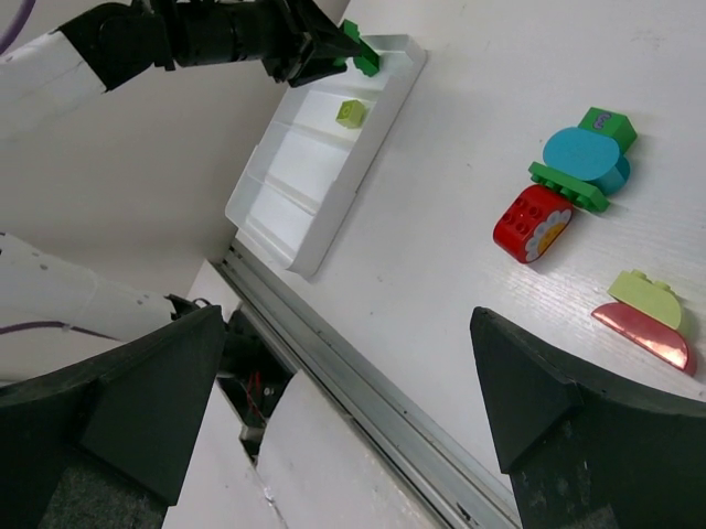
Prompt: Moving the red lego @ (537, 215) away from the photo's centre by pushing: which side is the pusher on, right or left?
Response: Left.

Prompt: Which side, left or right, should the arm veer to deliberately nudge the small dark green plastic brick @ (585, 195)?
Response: Right.

